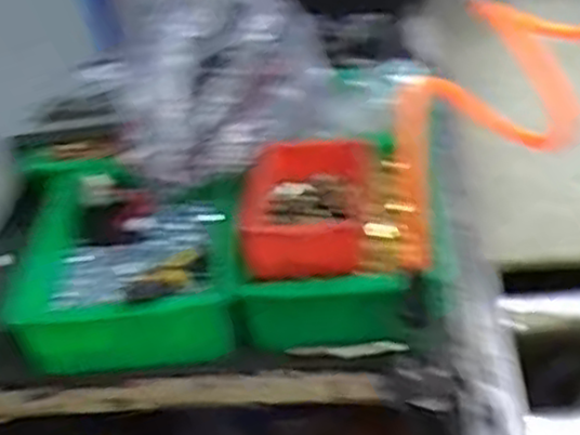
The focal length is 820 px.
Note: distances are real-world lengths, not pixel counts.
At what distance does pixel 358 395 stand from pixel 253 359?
3.63 inches

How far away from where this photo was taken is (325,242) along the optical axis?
655 millimetres

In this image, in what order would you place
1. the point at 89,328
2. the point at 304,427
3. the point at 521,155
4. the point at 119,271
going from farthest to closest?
the point at 304,427
the point at 521,155
the point at 119,271
the point at 89,328

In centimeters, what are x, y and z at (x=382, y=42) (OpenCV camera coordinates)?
(13.2, -24.8, 117.8)

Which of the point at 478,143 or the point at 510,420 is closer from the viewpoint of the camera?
the point at 510,420

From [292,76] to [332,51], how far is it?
0.988 feet

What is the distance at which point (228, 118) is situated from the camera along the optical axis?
0.795 meters

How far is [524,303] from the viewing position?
0.751 metres

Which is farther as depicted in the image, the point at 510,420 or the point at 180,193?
the point at 180,193

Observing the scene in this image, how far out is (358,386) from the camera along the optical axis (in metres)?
0.669

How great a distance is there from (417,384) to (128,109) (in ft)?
1.439

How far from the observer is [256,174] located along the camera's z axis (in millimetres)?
748

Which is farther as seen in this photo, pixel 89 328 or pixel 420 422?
pixel 420 422

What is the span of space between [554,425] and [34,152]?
590 mm

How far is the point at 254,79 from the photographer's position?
2.665 ft

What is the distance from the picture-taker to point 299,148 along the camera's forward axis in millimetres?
750

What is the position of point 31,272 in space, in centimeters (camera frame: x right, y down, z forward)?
(-24.7, 5.3, 80.5)

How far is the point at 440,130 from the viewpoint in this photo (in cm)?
93.8

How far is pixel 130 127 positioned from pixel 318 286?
0.299 m

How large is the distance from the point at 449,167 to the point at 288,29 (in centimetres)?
24.9

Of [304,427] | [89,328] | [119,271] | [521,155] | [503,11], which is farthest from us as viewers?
[304,427]

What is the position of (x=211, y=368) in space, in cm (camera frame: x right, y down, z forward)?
(-6.4, 12.4, 67.4)

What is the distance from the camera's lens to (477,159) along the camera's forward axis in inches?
36.40
